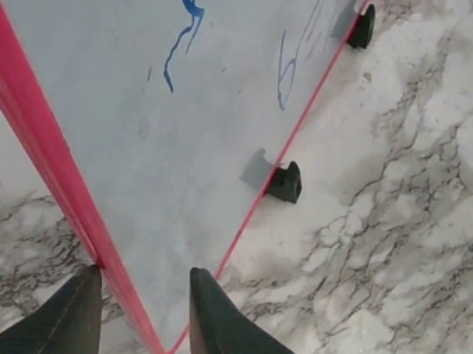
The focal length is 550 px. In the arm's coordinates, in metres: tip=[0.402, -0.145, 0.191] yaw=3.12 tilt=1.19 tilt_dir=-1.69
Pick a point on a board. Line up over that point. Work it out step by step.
Board: pixel (154, 22)
Where the gripper would land: (124, 297)
Offset right in the image ≈ -0.009 m (measured in the arm's xy plane; from this camera angle, the point appears right of the landing spot)
Offset up in the image ≈ 0.045 m
Image right, in the arm's axes = (cos(yaw), sin(yaw)) = (cos(3.12), sin(3.12)) = (-1.000, 0.022)
Image up, in the arm's axes = (-sin(yaw), cos(yaw)) = (-0.022, -1.000)
Move = offset right · image right + offset up · image up = -0.009 · (-1.000, 0.022) + 0.045 · (-0.022, -1.000) = (0.008, -0.045) m
New position = tip + move = (0.402, -0.145) + (0.008, -0.045) = (0.410, -0.190) m
Distance to move = √(0.008² + (-0.045)²) = 0.046 m
Already lined up (within 0.02 m)? 0.046 ≥ 0.02, so no
